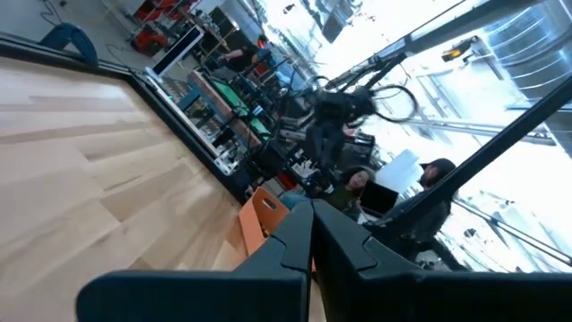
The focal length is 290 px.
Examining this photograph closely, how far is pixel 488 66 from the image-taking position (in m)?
2.722

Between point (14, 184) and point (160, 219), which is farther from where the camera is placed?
point (160, 219)

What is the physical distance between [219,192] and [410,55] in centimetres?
246.1

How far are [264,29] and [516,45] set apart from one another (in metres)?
3.390

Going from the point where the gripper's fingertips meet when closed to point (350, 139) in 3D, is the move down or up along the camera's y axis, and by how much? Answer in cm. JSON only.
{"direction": "up", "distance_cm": 6.5}

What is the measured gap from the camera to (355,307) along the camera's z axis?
2.39 inches

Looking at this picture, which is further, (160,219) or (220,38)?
(220,38)

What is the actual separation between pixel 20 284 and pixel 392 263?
0.285 meters

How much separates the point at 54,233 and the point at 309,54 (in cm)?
451.8

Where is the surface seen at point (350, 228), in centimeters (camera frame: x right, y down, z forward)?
(1.7, 1.8, 8.0)

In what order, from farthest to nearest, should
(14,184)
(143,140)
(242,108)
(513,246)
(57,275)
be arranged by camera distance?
1. (513,246)
2. (242,108)
3. (143,140)
4. (14,184)
5. (57,275)

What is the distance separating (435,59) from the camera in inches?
127.13

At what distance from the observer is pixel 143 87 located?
69.8 cm

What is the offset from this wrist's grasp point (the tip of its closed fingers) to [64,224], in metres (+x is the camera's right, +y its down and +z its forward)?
(-0.232, 0.042, 0.175)

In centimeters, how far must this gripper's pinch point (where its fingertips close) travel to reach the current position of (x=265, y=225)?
60.9

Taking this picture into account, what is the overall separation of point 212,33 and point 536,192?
4763 mm

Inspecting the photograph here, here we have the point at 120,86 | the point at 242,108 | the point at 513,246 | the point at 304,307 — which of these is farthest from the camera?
the point at 513,246

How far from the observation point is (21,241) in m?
0.241

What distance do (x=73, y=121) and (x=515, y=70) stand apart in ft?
9.029

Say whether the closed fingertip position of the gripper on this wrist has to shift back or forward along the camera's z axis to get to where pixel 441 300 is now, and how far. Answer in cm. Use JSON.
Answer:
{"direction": "back", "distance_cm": 7.4}

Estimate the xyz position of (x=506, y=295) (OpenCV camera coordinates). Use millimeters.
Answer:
(27, 16, 36)

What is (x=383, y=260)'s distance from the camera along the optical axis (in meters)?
0.062

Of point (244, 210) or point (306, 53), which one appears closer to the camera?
point (244, 210)

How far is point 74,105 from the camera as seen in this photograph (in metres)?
0.442

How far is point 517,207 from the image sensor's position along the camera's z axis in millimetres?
3501

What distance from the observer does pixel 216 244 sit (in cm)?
49.7

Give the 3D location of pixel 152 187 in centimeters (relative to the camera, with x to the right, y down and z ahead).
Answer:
(-21.6, 3.8, 46.0)
